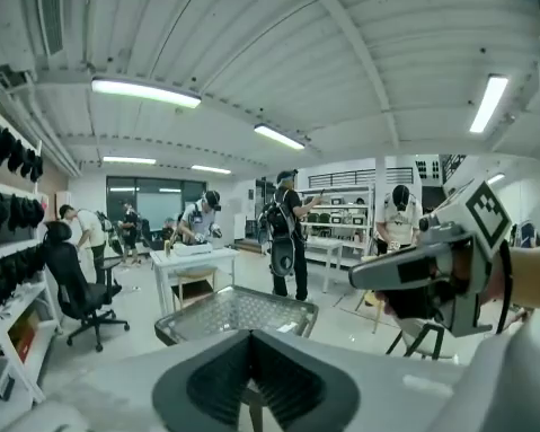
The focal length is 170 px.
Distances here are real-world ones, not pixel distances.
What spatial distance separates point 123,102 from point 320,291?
13.247 feet

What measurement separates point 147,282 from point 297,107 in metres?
3.791

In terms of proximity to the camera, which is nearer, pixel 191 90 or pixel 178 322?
pixel 178 322

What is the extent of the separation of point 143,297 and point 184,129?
301.3cm

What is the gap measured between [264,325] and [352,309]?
1.690 meters

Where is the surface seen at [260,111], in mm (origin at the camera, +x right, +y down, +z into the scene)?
(-102, -1674, 2564)

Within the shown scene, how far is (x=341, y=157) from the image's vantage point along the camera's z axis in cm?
402.6

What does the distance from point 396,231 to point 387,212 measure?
23.0cm

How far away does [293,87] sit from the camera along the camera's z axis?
2045 millimetres

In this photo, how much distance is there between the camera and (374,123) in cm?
265.5

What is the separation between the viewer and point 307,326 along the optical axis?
0.666 metres

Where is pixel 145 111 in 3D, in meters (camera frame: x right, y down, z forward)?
(-1.844, -1.737, 2.091)

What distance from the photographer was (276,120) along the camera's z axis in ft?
9.321

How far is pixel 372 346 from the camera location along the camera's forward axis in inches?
45.72

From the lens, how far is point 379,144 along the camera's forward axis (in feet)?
10.957

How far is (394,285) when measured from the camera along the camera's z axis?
0.142m

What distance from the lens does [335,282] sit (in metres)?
2.718

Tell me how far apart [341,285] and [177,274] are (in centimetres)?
244.5

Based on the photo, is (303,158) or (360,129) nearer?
(360,129)

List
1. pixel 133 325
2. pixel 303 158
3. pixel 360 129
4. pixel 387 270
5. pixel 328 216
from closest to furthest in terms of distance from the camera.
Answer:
1. pixel 387 270
2. pixel 133 325
3. pixel 360 129
4. pixel 328 216
5. pixel 303 158

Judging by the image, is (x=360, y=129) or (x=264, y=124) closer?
(x=264, y=124)

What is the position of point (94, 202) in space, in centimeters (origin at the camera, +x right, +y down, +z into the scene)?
(-471.0, -57.5, 323.5)

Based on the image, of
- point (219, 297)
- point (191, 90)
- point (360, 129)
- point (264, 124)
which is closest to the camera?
point (219, 297)
